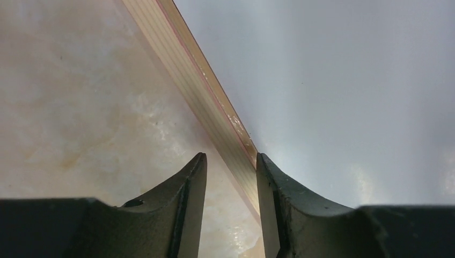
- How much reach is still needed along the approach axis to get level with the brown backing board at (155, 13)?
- Roughly 4.5 cm
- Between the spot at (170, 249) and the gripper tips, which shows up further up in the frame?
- The gripper tips
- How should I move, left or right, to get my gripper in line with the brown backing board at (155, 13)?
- Left
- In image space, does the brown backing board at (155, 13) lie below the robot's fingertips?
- No
